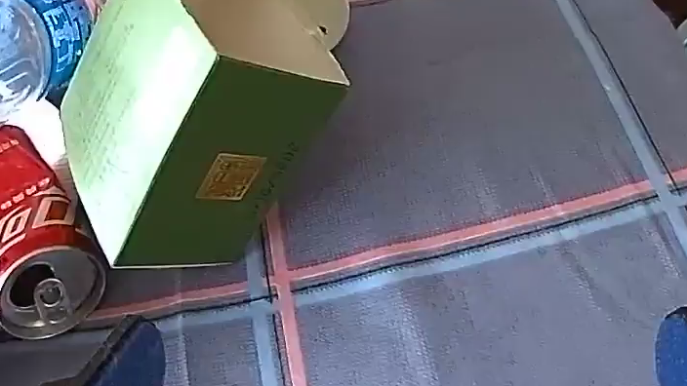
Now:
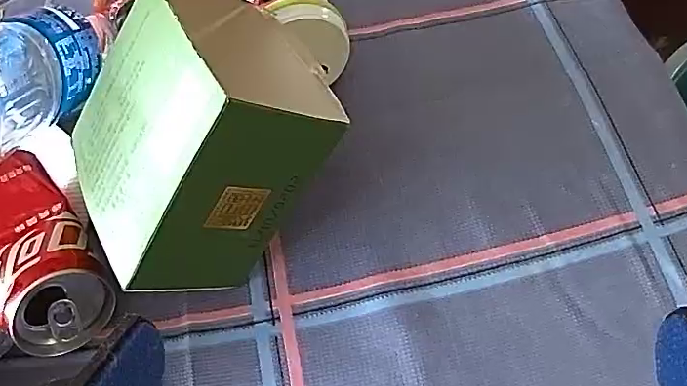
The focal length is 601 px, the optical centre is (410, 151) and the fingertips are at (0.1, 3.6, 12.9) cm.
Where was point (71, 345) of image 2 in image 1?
[60, 327]
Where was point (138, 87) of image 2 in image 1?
[126, 51]
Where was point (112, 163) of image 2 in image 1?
[99, 132]
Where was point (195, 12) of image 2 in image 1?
out of view
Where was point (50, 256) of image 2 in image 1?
[36, 233]
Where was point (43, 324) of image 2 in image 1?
[29, 304]
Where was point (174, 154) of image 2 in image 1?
[163, 119]
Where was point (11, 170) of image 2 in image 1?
out of view
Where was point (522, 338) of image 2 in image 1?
[534, 313]
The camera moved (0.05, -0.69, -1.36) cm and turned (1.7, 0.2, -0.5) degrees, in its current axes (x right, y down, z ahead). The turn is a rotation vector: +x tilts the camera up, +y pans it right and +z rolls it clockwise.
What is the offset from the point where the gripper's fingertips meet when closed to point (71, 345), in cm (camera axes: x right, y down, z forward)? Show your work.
Same point in image 1: (60, 327)
Lens distortion: significant, but it mostly cancels in the depth
Corrected for the turn = (60, 327) rotated by (-1.7, -0.2, 0.5) degrees = (52, 344)
Parallax in x = 52 − 71 = -19 px
Pixels from centre = 52 − 410 = -358 px
Depth = (focal length × move right − pixels from centre × move ahead) / parallax = (601 × 0.05 − (-358) × (-1.36)) / (-19) = (30.05 − 486.88) / (-19) = -456.83 / (-19) = 24.0 cm
Right of the camera ≈ -15.9 cm
Down from the camera ≈ 9.2 cm
From the fingertips = (right, down, depth) − fingertips = (-15.9, 9.2, 24.0) − (0.1, 3.6, 12.9) = (-16.0, 5.6, 11.1) cm
Would closing now pinch that exact spot? no
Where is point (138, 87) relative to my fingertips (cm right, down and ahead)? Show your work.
Same point in image 1: (126, 51)
Lens distortion: too large to triangulate
Depth ≈ 21.5 cm
Right of the camera ≈ -10.5 cm
Down from the camera ≈ -2.5 cm
From the fingertips = (right, down, depth) − fingertips = (-10.5, -2.5, 21.5) − (0.1, 3.6, 12.9) = (-10.6, -6.1, 8.6) cm
Would closing now pinch that exact spot? no
